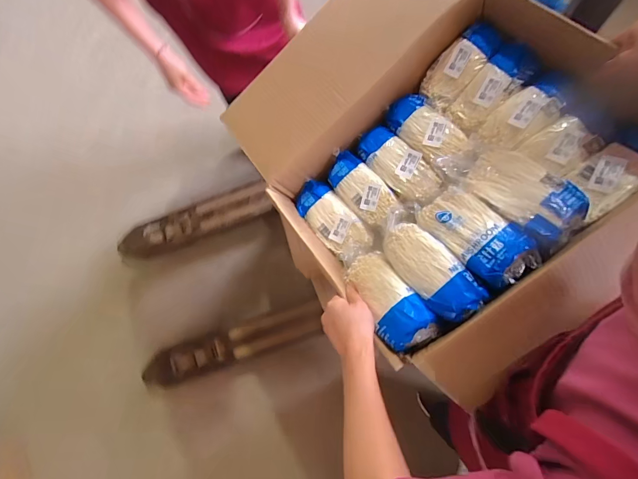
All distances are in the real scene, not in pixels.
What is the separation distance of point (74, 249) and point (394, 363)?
168.1cm

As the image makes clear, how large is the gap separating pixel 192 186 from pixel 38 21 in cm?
83.3

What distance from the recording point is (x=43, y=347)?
1535 mm

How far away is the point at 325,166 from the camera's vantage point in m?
0.662

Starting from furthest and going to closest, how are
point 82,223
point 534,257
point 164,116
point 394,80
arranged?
point 164,116
point 82,223
point 394,80
point 534,257

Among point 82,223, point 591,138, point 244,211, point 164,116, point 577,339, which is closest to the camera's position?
point 577,339

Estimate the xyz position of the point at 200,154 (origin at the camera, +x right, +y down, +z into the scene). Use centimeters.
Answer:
(-53.6, -38.4, 153.6)

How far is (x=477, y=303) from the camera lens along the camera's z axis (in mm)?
451

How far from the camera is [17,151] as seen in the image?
1403 millimetres

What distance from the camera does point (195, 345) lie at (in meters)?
1.312

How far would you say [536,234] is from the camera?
0.444 metres

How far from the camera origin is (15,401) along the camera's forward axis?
143.5 cm

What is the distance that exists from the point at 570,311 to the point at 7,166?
1929mm

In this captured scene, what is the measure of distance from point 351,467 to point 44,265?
177.1 cm

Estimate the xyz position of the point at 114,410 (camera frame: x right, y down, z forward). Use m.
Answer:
(-0.929, 0.778, 1.546)

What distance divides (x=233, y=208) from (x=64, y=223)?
2.683 ft

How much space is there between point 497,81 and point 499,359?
1.433 feet

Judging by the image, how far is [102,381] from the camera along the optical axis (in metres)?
1.575

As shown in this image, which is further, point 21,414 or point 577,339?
point 21,414

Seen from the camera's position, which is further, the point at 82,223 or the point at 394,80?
the point at 82,223

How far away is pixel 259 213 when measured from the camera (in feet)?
4.639

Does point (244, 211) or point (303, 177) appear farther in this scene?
point (244, 211)

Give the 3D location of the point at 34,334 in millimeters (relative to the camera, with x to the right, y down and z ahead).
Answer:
(-1280, 427, 1529)
